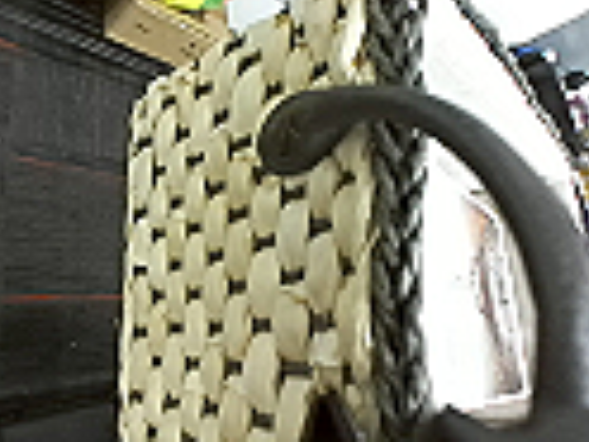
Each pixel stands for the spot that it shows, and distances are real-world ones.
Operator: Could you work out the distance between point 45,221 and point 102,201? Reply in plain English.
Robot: The distance is about 15 cm.
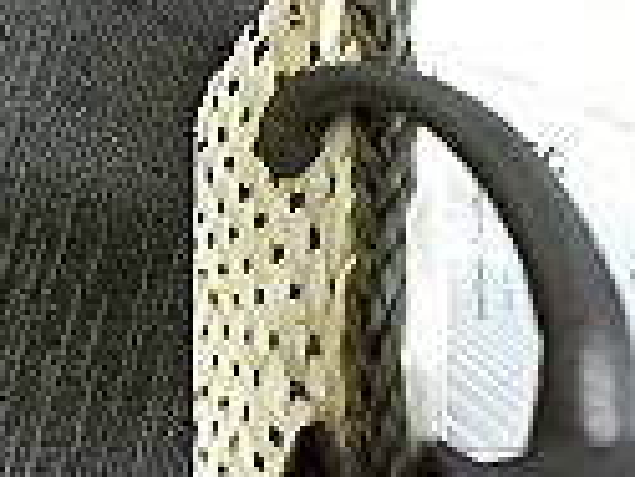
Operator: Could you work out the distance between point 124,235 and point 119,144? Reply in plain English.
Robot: The distance is about 5 cm.
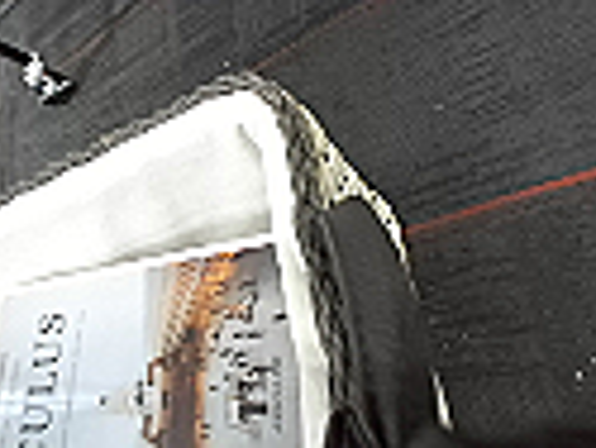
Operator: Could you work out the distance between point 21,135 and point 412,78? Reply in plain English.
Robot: The distance is about 94 cm.
